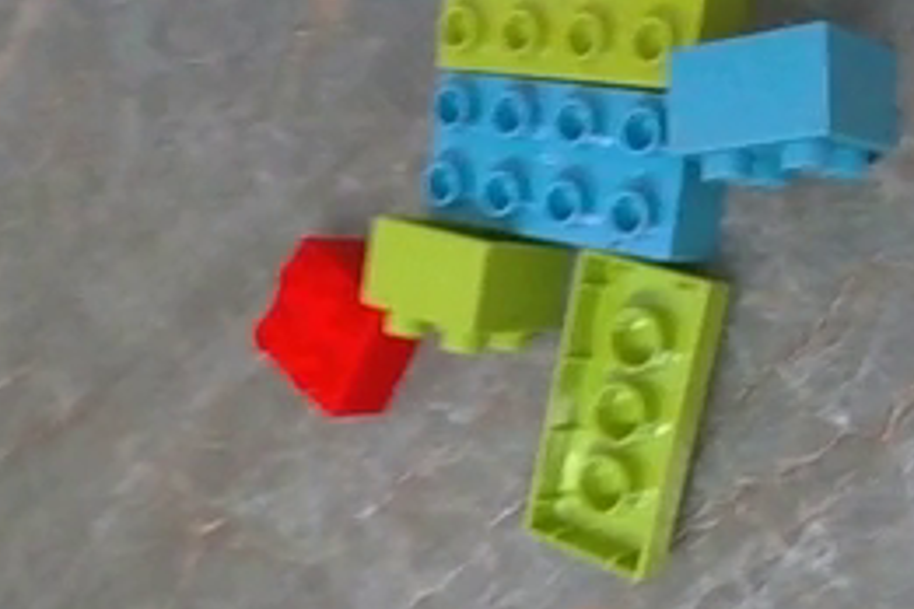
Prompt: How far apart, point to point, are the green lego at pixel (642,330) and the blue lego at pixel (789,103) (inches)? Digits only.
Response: 2.5

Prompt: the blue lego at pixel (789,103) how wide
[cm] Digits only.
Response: 2.6

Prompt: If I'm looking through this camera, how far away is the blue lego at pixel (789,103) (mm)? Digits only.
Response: 237

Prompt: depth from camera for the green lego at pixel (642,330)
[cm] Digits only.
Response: 28.7

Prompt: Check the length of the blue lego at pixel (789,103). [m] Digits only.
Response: 0.042

